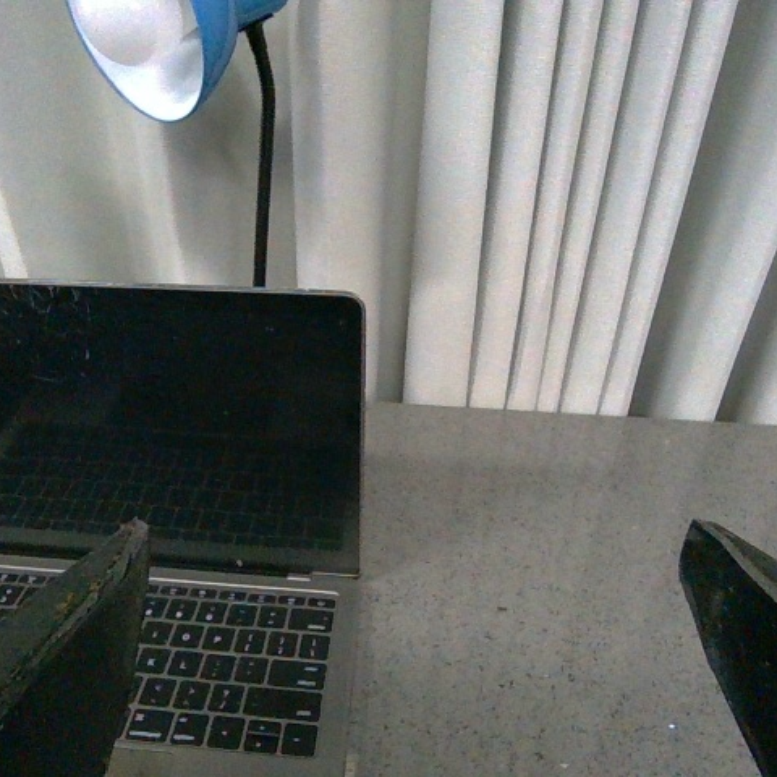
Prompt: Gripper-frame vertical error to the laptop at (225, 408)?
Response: Down 0.11 m.

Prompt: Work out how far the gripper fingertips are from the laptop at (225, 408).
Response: About 0.25 m.

